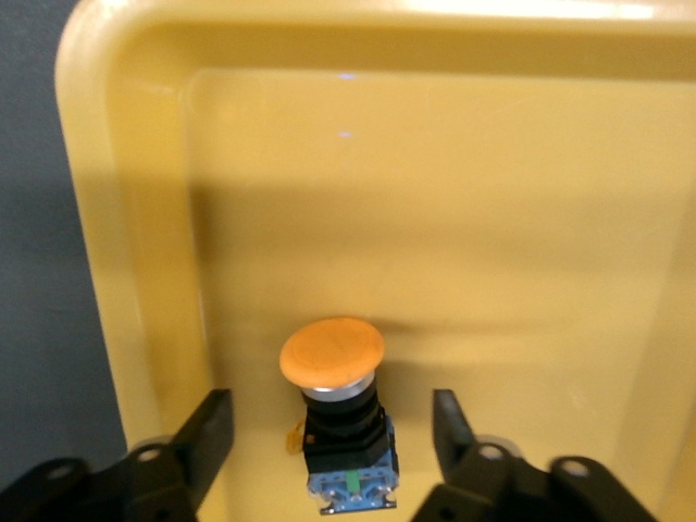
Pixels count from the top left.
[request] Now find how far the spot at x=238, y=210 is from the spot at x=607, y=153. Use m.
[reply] ~0.137 meters.
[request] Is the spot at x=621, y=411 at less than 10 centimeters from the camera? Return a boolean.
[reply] False
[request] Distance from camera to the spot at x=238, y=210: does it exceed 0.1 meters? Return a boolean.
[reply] True
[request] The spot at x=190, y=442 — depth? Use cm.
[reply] ~12.1 centimeters.
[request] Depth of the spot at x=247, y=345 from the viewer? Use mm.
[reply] ~179 millimeters.
